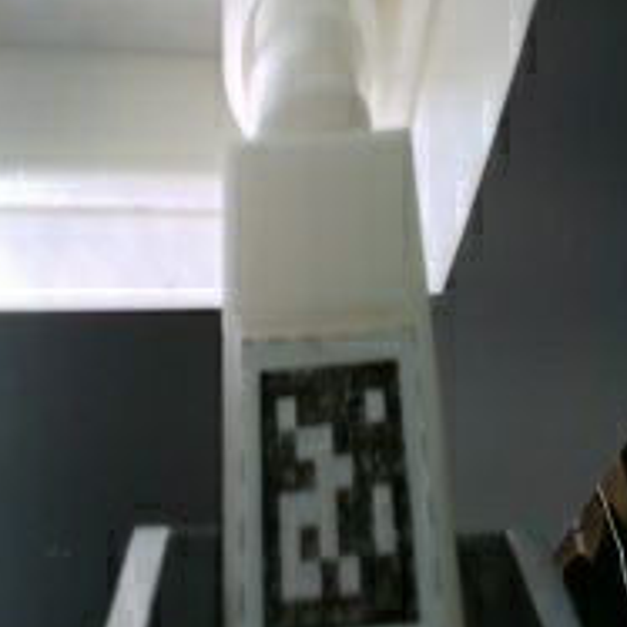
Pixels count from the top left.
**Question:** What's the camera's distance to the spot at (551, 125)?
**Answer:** 167 mm

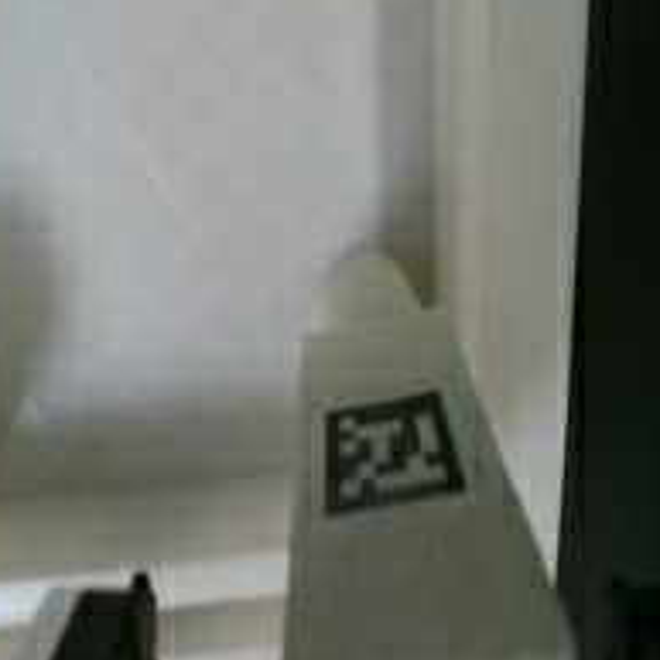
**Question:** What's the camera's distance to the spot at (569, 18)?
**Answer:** 114 mm

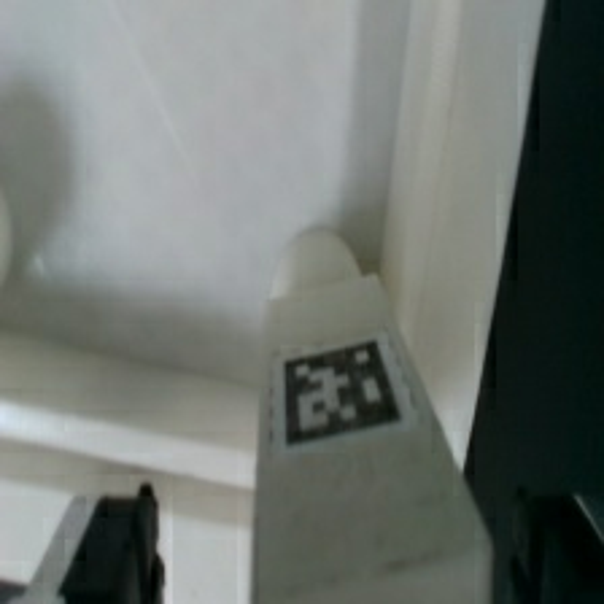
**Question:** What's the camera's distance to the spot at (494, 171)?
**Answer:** 114 mm

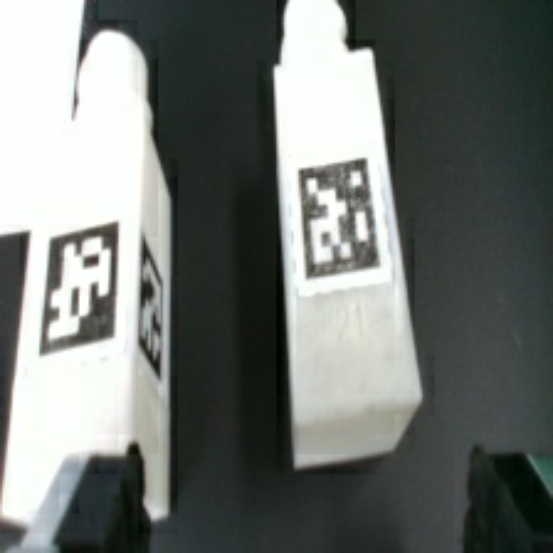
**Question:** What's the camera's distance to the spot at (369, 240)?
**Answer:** 102 mm

